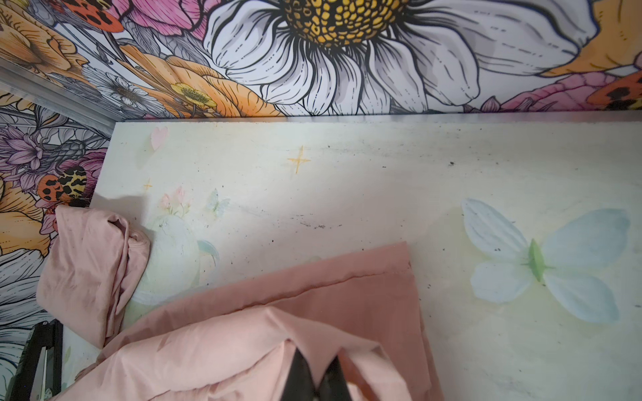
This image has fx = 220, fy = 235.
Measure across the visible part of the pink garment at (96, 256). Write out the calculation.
True size ≈ 20.7 cm
Edges: (78, 334), (107, 211)
Size in the image = √((107 − 78)² + (334 − 211)²) = 126 px
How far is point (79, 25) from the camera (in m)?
0.255
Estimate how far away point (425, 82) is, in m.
0.212
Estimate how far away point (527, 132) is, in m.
0.200
